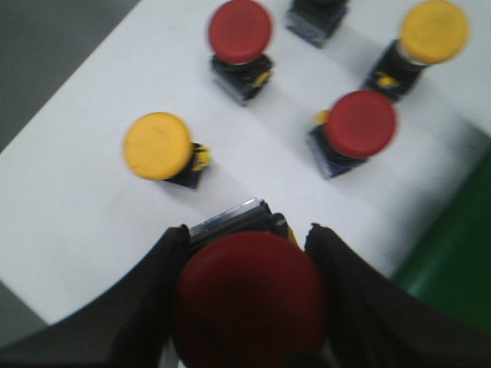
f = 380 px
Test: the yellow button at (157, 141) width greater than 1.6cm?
yep
